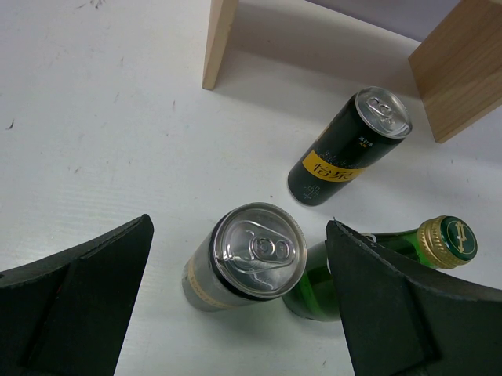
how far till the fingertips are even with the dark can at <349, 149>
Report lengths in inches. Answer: 4.7 in
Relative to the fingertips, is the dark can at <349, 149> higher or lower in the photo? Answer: higher
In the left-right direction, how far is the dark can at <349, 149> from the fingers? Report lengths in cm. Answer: 9.2 cm right
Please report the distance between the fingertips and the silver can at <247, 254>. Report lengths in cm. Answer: 2.5 cm
